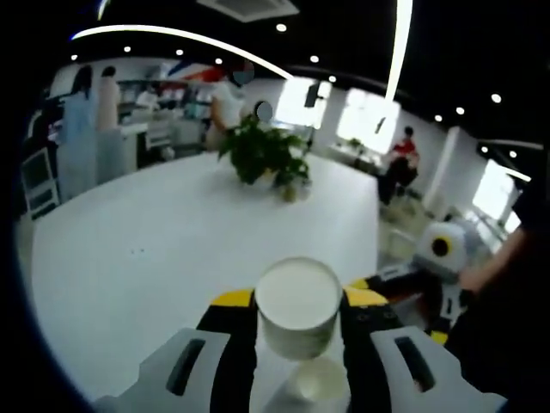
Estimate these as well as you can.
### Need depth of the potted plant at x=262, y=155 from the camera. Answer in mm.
660 millimetres

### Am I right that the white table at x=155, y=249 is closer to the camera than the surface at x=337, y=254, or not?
yes

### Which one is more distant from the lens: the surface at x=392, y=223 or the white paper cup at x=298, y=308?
the surface at x=392, y=223

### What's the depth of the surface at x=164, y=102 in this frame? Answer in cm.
321 centimetres

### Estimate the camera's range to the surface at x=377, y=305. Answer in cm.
8 centimetres

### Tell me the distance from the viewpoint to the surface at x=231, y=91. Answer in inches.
49 inches

